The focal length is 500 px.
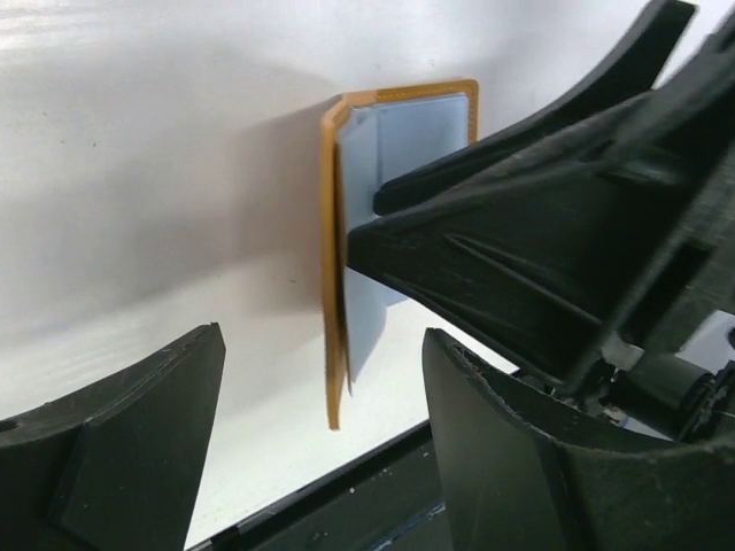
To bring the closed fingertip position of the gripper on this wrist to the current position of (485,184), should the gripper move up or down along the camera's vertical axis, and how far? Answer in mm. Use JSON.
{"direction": "up", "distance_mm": 44}

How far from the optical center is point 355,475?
29.3cm

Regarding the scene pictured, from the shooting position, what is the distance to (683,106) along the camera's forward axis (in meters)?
0.113

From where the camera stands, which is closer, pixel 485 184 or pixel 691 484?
pixel 691 484

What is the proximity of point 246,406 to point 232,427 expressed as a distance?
12 mm

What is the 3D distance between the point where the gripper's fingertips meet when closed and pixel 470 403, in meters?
0.062

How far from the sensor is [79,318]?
172 millimetres

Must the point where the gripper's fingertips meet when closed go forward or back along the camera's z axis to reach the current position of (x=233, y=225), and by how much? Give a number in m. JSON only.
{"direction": "forward", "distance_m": 0.047}

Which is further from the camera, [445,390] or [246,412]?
[246,412]

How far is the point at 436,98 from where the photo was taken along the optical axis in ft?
0.766

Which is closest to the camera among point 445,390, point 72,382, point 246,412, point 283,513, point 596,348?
point 445,390

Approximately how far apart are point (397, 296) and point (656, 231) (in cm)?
14.1

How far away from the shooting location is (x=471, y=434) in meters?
0.095

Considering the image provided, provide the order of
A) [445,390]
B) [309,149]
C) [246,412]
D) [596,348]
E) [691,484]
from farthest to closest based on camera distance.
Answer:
1. [246,412]
2. [309,149]
3. [596,348]
4. [445,390]
5. [691,484]

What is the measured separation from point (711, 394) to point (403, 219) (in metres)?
0.338

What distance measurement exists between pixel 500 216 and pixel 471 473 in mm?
76

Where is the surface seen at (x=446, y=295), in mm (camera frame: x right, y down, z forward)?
(25, 6, 160)

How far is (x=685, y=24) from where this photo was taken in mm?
162

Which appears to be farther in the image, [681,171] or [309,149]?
[309,149]

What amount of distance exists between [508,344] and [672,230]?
2.09 inches

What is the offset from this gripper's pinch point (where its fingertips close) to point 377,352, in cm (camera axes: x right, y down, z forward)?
(1.8, 2.3, 11.9)

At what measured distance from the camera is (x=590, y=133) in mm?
134

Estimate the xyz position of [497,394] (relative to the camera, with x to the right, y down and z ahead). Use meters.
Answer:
(0.024, 0.022, 0.093)

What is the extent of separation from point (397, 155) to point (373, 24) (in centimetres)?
5.4

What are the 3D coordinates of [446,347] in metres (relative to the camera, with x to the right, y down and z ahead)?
(0.019, 0.018, 0.124)

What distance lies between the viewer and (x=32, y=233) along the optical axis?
0.155m

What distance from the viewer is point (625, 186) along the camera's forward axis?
0.130 metres
